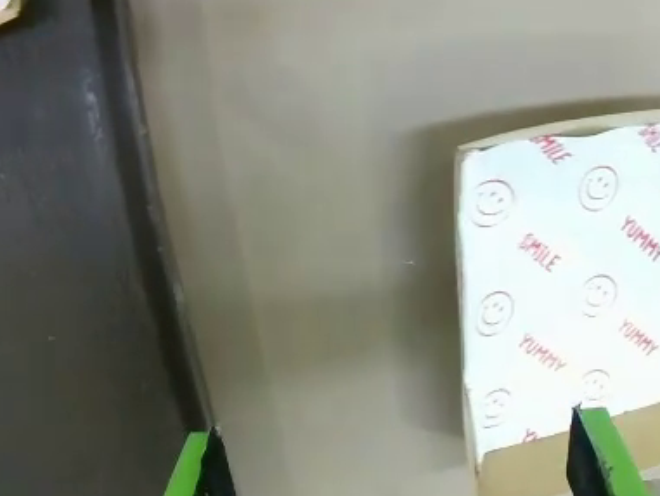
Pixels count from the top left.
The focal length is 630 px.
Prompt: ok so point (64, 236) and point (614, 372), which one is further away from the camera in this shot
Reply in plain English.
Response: Of the pair point (64, 236) and point (614, 372), the one farther out is point (614, 372).

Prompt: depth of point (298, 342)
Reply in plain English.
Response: As far as I can tell, point (298, 342) is 228 mm from the camera.

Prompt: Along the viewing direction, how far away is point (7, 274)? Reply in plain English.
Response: Point (7, 274) is at a depth of 208 mm.

